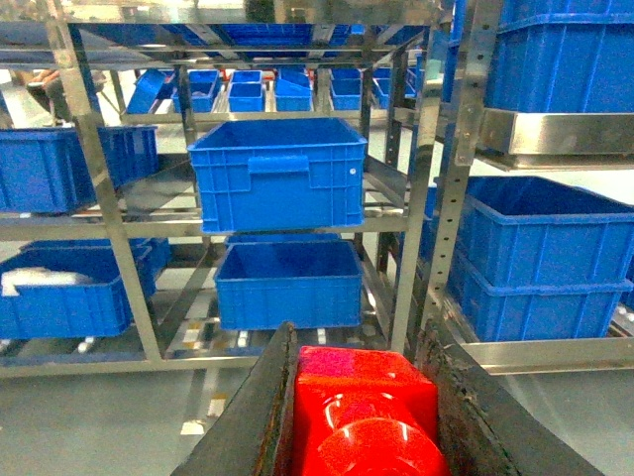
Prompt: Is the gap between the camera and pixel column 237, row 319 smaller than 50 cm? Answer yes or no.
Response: no

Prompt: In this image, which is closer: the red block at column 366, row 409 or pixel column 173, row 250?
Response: the red block at column 366, row 409

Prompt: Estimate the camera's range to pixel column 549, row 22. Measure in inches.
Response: 24.5 in

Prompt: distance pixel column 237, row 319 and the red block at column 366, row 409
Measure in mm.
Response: 1138 mm

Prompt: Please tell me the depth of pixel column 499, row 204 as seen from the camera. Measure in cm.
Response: 126.4 cm

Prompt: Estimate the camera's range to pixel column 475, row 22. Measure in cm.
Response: 72.9 cm

